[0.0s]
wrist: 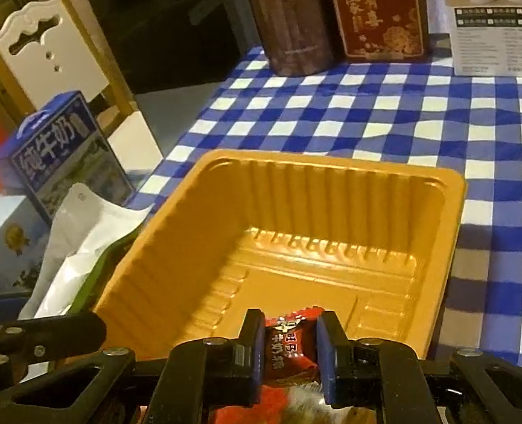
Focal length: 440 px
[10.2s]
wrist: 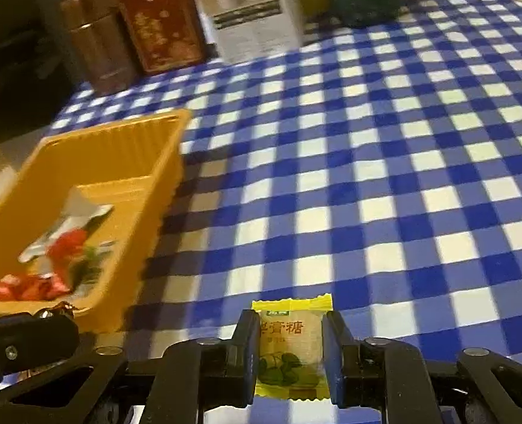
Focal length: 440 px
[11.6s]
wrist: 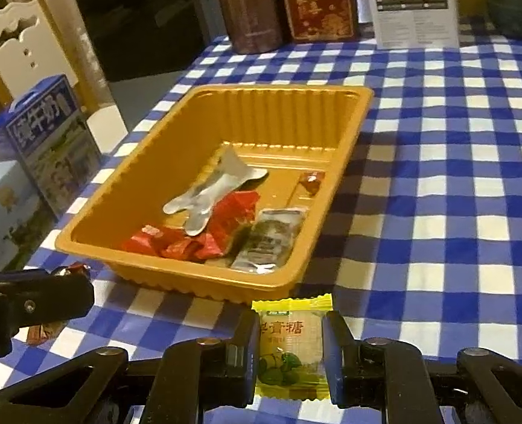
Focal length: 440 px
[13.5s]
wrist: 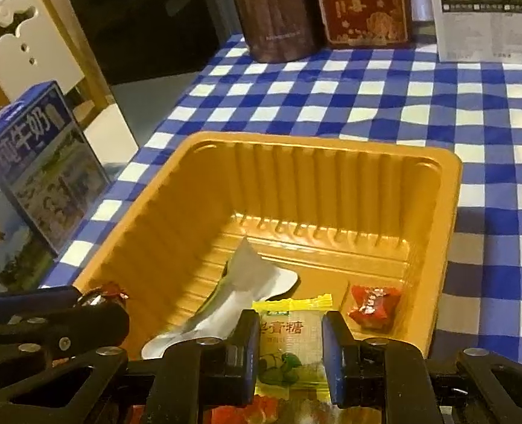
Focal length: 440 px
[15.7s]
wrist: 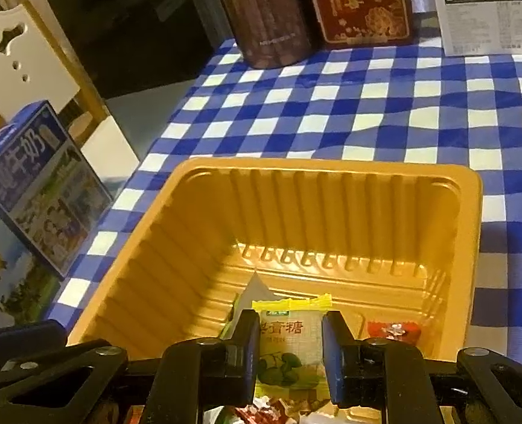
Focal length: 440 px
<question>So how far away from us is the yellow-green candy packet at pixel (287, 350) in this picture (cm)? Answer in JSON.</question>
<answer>{"estimate_cm": 13.1}</answer>
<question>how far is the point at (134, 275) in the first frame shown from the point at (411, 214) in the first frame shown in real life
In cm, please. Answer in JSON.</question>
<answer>{"estimate_cm": 20.3}</answer>
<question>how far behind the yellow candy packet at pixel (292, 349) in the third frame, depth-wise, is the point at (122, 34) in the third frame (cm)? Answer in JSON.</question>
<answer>{"estimate_cm": 87.5}</answer>
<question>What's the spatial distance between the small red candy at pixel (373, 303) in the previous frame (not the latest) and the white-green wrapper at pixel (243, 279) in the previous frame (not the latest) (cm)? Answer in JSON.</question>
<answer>{"estimate_cm": 8.8}</answer>
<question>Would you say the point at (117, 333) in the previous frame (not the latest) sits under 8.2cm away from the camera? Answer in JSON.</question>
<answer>{"estimate": false}</answer>
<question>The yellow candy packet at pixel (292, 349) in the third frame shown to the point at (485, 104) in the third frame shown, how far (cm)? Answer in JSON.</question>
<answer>{"estimate_cm": 47.4}</answer>
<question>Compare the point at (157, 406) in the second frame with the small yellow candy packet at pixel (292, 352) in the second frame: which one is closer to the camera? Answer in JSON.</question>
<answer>{"estimate": "point at (157, 406) in the second frame"}</answer>
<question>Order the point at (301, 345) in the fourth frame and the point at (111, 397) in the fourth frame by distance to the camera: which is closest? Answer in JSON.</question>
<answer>{"estimate": "point at (111, 397) in the fourth frame"}</answer>
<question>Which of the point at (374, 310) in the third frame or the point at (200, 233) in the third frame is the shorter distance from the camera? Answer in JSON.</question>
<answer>{"estimate": "point at (374, 310) in the third frame"}</answer>
